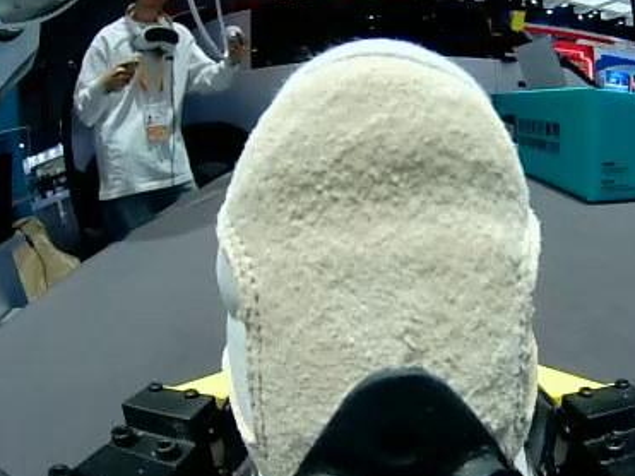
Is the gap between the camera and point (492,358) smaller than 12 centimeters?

yes

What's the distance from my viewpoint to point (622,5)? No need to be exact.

363 centimeters

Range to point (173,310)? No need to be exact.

25 centimeters

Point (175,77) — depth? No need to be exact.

114 centimeters

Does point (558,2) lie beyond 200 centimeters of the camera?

yes

